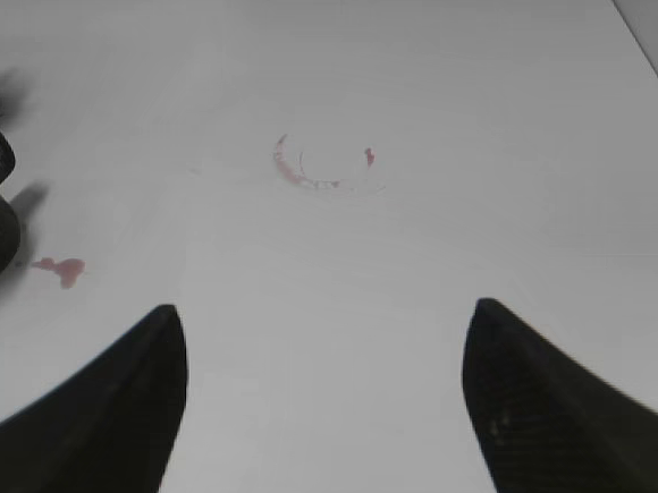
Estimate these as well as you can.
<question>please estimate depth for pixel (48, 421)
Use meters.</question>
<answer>approximately 0.078 meters</answer>
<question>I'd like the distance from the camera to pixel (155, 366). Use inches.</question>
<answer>approximately 4.0 inches</answer>
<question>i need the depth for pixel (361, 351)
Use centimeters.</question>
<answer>approximately 35.1 centimeters</answer>
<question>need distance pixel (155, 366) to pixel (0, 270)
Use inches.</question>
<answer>approximately 13.7 inches</answer>
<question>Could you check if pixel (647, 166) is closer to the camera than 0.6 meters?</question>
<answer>yes</answer>
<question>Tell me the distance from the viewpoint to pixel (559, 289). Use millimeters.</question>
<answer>approximately 373 millimeters</answer>
